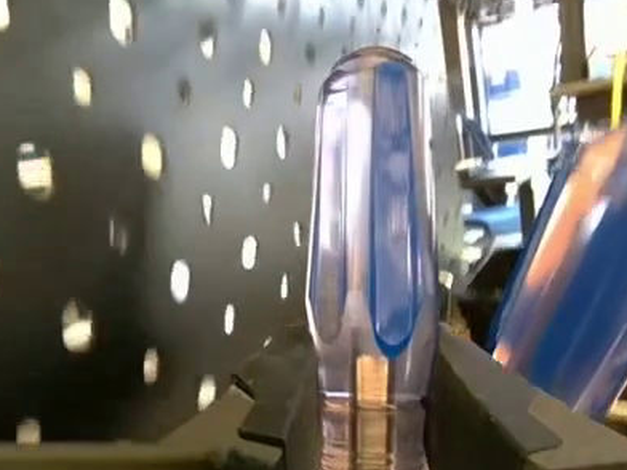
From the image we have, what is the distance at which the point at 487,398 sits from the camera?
7.0 centimetres

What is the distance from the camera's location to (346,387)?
0.08 m

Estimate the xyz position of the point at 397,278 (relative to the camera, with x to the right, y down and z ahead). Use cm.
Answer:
(1.4, 0.7, 8.5)

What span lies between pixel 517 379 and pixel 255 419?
0.04 meters

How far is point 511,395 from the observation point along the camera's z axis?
0.235 feet

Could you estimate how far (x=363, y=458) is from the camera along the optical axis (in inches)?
3.25

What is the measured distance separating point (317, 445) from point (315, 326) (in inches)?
0.76

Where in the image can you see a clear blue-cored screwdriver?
[370,269]

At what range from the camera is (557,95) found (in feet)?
3.06

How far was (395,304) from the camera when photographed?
0.08 metres

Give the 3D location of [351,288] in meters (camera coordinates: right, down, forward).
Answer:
(0.006, 0.009, 0.084)

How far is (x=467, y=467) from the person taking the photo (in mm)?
73

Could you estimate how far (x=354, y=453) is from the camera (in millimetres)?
83
